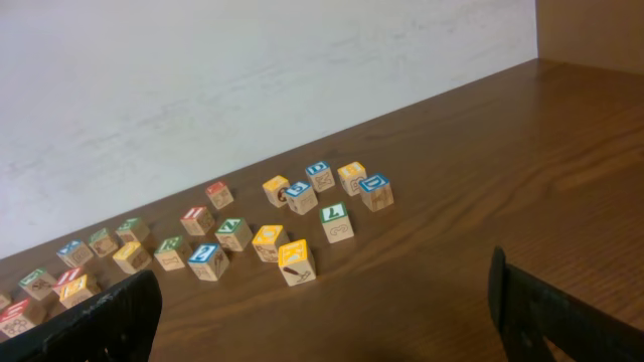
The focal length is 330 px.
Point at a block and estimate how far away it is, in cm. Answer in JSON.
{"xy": [296, 262], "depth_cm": 32.0}
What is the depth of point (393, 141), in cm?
53.4
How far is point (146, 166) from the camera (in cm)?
59.0
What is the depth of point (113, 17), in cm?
48.9
